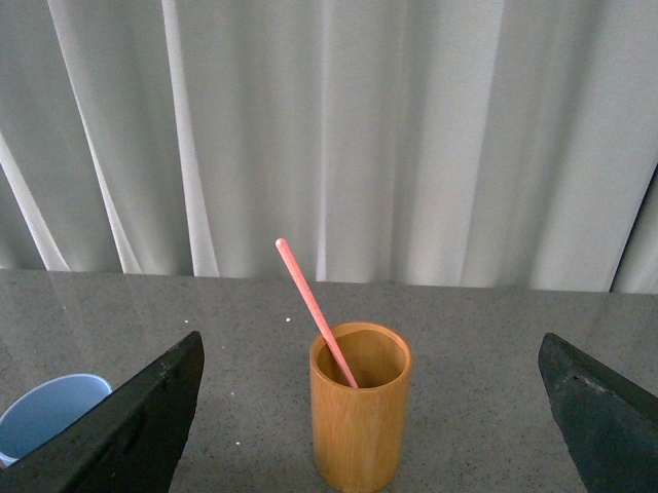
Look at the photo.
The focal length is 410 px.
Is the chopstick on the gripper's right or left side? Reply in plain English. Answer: Going by the photo, left.
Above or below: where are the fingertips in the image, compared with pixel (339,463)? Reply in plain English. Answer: The fingertips appear above pixel (339,463) in the image.
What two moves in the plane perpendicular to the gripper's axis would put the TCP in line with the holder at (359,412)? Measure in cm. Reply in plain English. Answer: You'd move 1.3 cm right and 18.3 cm down.
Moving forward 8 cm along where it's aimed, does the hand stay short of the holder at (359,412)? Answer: yes
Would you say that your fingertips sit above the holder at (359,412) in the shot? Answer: Yes.
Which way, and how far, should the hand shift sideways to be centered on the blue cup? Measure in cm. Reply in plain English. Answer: 24.1 cm left.
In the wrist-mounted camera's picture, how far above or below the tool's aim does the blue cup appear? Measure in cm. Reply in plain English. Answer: 21.2 cm down relative to the gripper axis.
